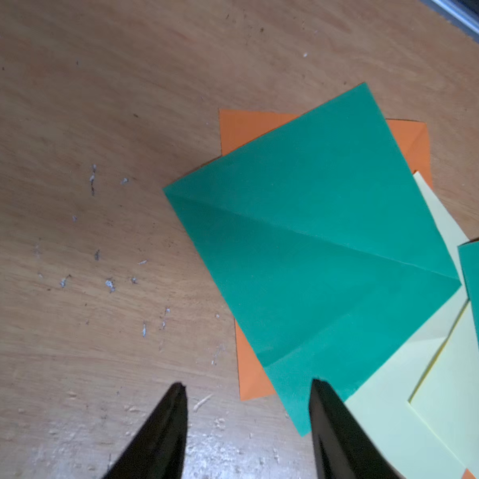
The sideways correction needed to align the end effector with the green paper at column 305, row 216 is 5 cm right.
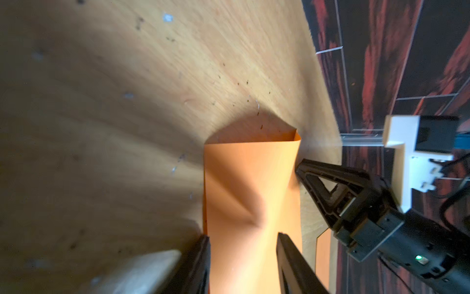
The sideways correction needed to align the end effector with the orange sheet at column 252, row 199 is 1 cm right.
